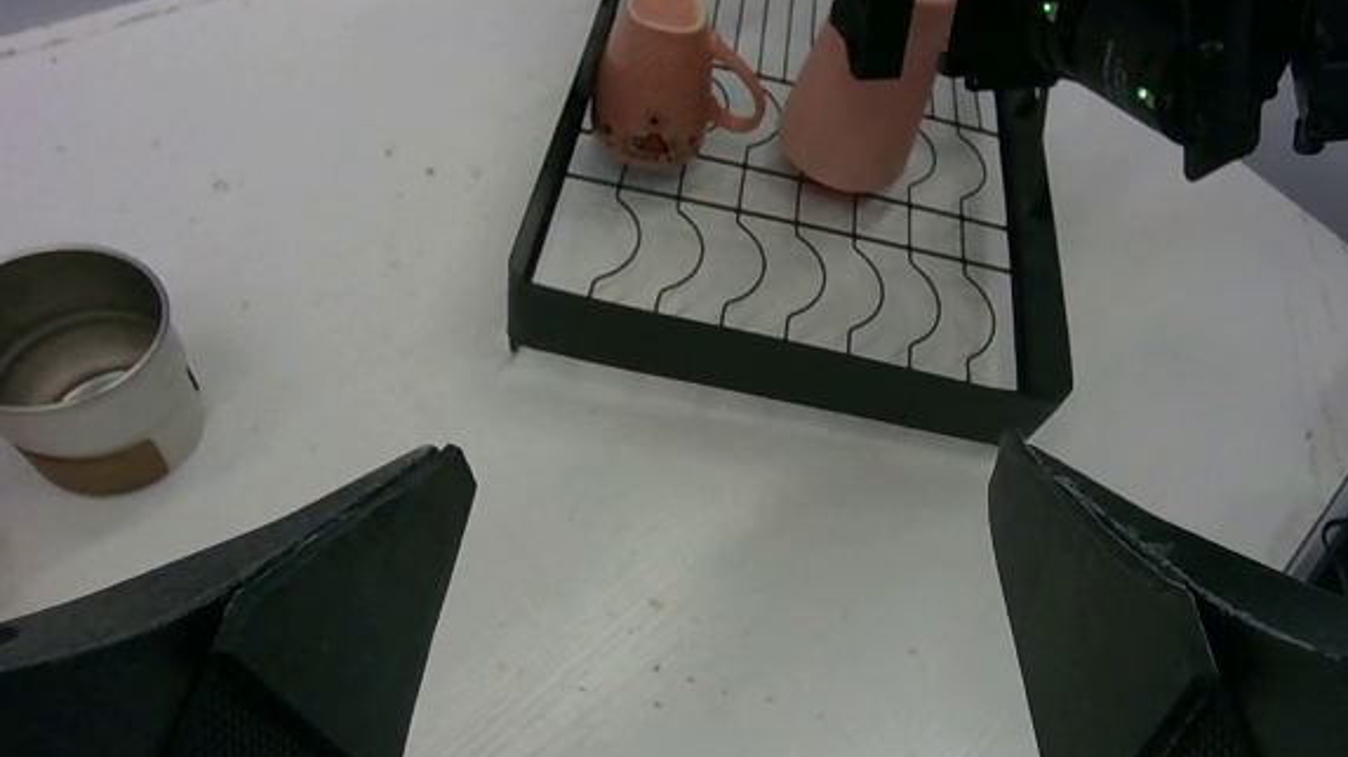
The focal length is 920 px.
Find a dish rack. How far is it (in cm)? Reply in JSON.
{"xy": [902, 306], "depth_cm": 53.8}
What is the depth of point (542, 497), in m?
0.438
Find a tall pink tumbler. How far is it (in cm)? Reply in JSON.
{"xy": [850, 130], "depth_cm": 52.9}
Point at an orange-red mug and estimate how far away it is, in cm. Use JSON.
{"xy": [655, 106], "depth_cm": 50.3}
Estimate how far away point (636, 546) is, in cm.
43.5
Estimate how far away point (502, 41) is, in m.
0.605
